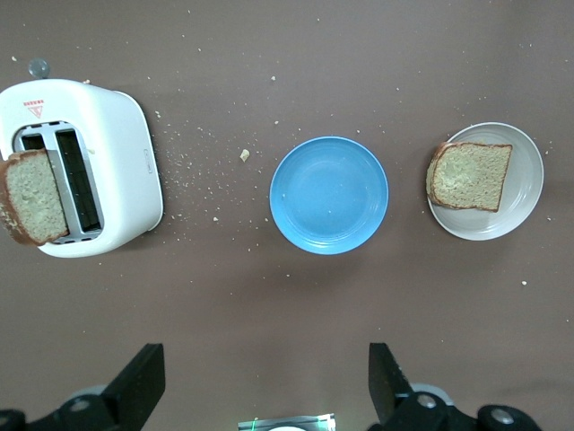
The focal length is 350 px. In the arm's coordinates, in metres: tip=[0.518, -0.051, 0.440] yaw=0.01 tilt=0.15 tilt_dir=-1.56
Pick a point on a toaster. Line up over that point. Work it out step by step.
Toaster: at (91, 127)
Spot straight below the gripper: (283, 194)
Offset right in the image ≈ -0.227 m
Offset up in the image ≈ 0.113 m
Image right, in the arm's axes = (cos(yaw), sin(yaw)) = (cos(0.01), sin(0.01)) = (1.000, 0.010)
Image up, in the arm's axes = (-sin(yaw), cos(yaw)) = (-0.010, 1.000)
Move = offset right × image right + offset up × image up = -0.227 × (1.000, 0.010) + 0.113 × (-0.010, 1.000) = (-0.228, 0.111) m
Target = tip + move = (0.518, -0.051) + (-0.228, 0.111) = (0.290, 0.060) m
Distance to move = √((-0.228)² + 0.111²) = 0.254 m
Lined up already (within 0.02 m)? 0.254 ≥ 0.02, so no
